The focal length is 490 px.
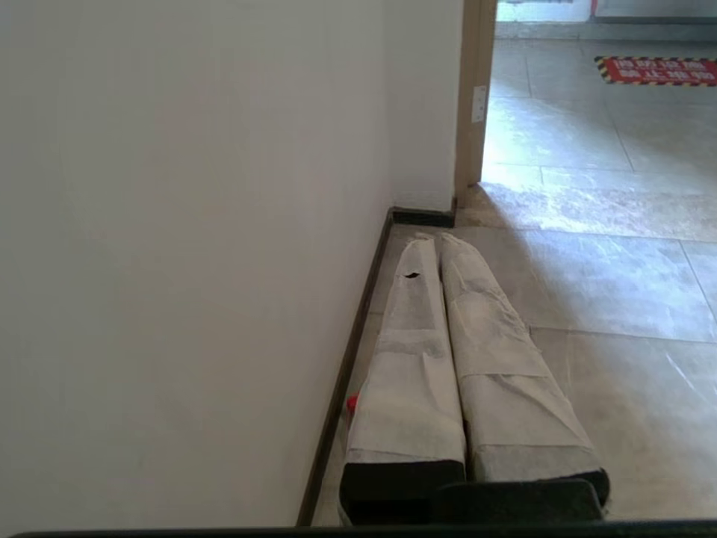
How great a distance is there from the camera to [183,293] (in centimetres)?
38.6

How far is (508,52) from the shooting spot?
2.506 meters

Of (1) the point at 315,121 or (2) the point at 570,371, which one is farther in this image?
(2) the point at 570,371

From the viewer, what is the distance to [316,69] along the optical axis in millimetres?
652

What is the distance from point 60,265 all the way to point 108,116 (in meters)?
0.092

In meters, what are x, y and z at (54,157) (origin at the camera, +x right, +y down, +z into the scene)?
(-0.155, -0.057, 0.261)

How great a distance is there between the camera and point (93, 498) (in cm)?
30.8

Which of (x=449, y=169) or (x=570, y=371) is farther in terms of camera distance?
(x=449, y=169)

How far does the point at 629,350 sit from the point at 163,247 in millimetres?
949

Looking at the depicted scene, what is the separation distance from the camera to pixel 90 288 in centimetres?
29.2

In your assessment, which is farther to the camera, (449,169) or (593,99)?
(593,99)

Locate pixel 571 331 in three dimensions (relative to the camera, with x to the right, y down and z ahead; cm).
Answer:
(46.1, 13.5, 101.7)

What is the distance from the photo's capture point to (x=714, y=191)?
4.581 ft

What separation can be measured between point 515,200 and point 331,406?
0.880 m

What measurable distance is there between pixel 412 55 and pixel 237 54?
29.76 inches

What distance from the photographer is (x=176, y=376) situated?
1.272 feet

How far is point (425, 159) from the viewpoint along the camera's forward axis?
124.6cm

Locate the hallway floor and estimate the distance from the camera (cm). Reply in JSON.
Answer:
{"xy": [663, 300], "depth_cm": 106.8}
